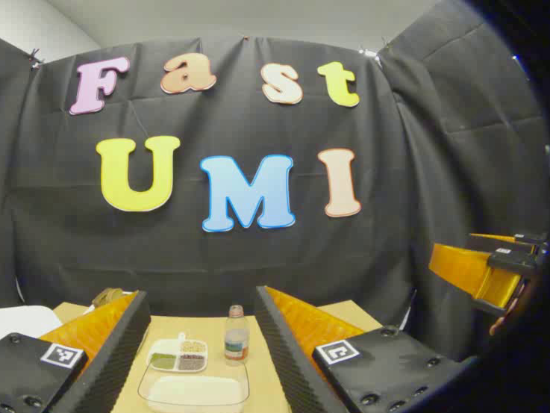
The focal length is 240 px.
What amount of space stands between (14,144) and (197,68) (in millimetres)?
1005

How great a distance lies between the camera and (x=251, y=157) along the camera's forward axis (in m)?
0.92

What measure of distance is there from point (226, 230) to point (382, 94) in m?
0.96

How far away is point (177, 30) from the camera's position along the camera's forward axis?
159.9 centimetres

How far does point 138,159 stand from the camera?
2.619ft

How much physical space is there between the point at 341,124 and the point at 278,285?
807 millimetres

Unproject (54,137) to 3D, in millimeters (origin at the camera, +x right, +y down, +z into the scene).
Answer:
(-928, -338, 657)

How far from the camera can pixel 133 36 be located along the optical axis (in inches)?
58.58

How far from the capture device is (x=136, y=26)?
1366mm

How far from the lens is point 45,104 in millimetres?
619

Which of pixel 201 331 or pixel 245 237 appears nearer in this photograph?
pixel 201 331

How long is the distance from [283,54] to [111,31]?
1970 millimetres

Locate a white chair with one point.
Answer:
(13,323)

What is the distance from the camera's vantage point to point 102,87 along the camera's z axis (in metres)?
0.72

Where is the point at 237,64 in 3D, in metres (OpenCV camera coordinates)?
(-0.117, -0.715, 0.886)

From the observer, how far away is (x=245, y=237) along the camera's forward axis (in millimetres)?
933

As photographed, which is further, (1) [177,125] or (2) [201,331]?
(1) [177,125]
